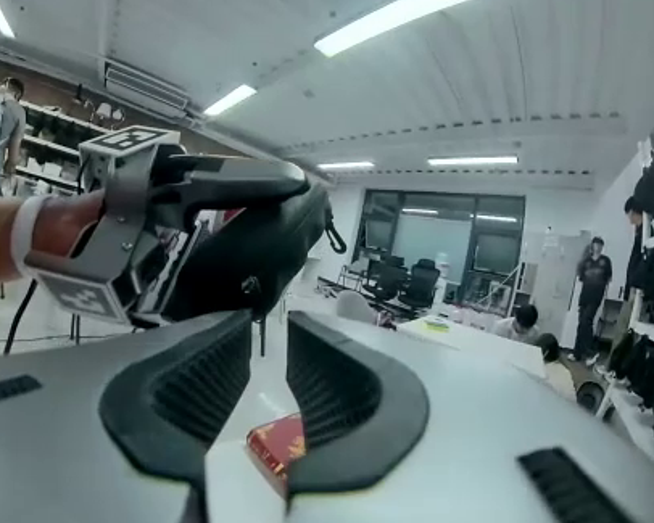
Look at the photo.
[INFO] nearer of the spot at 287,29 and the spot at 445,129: the spot at 287,29
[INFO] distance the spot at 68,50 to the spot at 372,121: 15ft
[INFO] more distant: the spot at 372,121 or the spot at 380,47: the spot at 372,121
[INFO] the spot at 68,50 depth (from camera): 4ft
